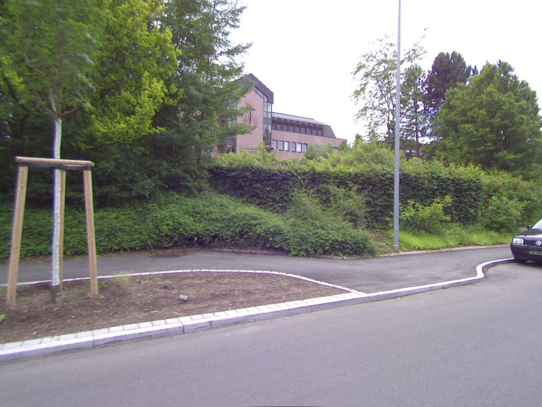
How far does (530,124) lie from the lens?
23.0 meters

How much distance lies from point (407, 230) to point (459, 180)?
365 centimetres

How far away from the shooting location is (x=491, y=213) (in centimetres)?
1279

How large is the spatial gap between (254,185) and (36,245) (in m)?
6.60

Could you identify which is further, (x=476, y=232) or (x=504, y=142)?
(x=504, y=142)

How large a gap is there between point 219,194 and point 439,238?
24.1ft

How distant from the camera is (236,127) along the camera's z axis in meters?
10.9

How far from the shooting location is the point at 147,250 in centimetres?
866

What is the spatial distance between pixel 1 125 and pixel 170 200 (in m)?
5.01

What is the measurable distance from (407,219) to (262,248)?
5.39 m

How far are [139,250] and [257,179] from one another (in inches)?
188

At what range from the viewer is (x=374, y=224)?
1146 centimetres

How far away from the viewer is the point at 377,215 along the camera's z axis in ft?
38.0

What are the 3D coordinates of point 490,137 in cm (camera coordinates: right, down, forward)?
(1569, -451, 2310)

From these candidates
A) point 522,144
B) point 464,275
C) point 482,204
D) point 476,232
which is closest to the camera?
point 464,275

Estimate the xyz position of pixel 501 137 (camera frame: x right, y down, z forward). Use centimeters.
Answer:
(1690, -465, 2360)

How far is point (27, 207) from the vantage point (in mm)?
8584

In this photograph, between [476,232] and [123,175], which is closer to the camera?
[123,175]

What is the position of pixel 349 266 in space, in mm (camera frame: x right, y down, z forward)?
(1710, 1322, 7168)

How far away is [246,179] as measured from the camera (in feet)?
38.8

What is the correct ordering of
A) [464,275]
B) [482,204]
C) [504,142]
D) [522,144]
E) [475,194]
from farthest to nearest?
[504,142] → [522,144] → [482,204] → [475,194] → [464,275]

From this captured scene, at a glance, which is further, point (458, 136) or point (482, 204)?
point (458, 136)

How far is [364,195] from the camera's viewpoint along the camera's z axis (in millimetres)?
11348
